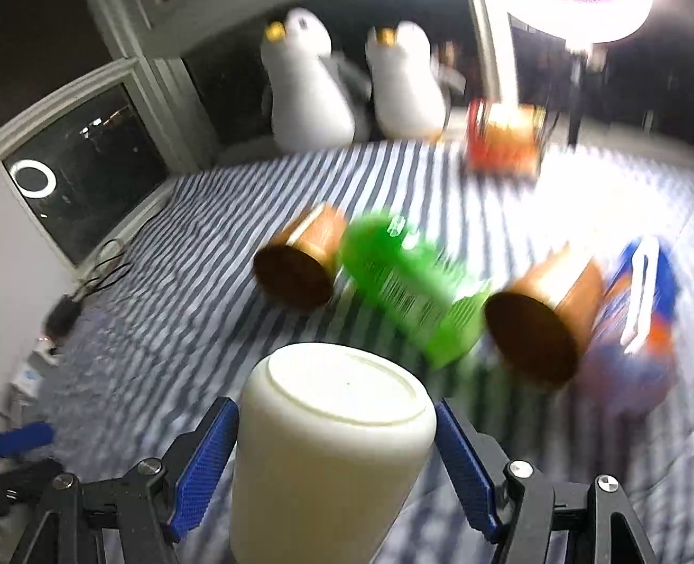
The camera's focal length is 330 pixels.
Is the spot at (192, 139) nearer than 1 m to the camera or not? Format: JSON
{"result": true}
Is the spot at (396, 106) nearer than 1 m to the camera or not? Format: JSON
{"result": true}
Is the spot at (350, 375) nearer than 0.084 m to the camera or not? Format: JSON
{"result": false}
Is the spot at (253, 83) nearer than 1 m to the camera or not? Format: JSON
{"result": true}
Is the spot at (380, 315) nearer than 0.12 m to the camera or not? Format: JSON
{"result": false}
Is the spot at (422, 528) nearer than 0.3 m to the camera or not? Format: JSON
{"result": true}
